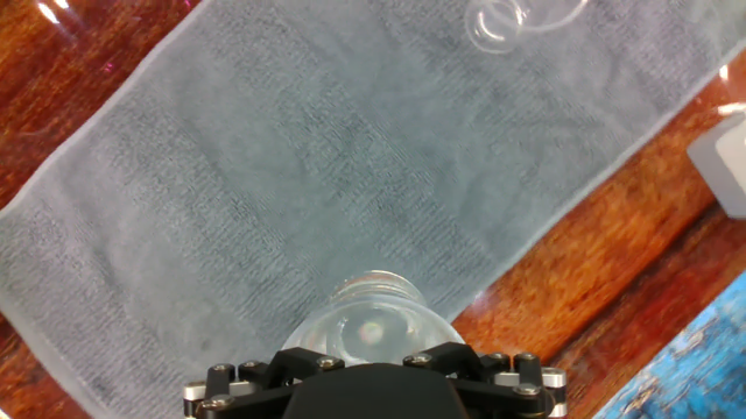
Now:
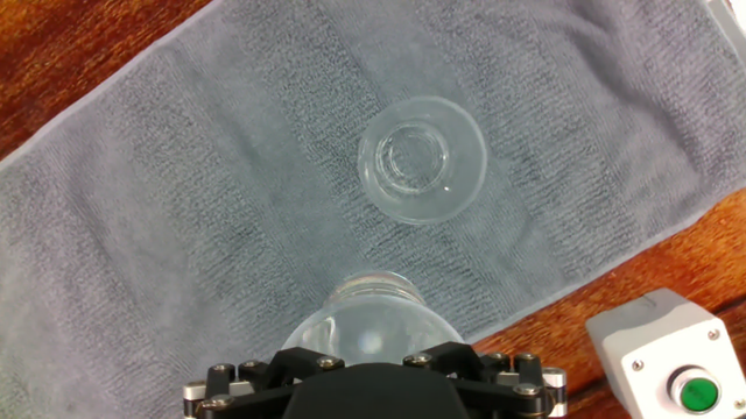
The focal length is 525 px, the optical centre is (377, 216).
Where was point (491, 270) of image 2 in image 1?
[592, 116]
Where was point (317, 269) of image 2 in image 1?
[427, 149]
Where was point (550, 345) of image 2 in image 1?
[660, 180]
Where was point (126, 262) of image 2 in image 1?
[243, 179]
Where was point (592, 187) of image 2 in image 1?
[666, 20]
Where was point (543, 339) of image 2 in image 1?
[652, 176]
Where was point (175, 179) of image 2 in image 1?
[278, 89]
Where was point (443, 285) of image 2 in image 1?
[550, 140]
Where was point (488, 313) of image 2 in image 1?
[598, 158]
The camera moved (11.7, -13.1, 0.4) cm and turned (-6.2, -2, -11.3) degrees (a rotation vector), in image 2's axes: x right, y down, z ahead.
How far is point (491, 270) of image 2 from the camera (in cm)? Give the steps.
In image 1: (592, 116)
Lens distortion: small
Corrected for the turn = (592, 116) rotated by (6.2, 2, 11.3) degrees = (641, 102)
Shift in y = 102 − 270 = -168 px
Pixels from centre = 102 − 216 = -114 px
Depth = (focal length × move down − pixels from centre × move ahead) / shift = (525 × (-13.1) − (-114) × 0.4) / (-168) = (-6877.5 − (-45.6)) / (-168) = -6831.9 / (-168) = 40.7 cm
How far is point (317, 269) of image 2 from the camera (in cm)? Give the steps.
In image 1: (427, 149)
Lens distortion: small
Corrected for the turn = (427, 149) rotated by (6.2, 2, 11.3) degrees = (465, 103)
Shift in y = 103 − 269 = -166 px
Pixels from centre = 103 − 216 = -113 px
Depth = (focal length × move down − pixels from centre × move ahead) / shift = (525 × (-13.1) − (-113) × 0.4) / (-166) = (-6877.5 − (-45.2)) / (-166) = -6832.3 / (-166) = 41.2 cm
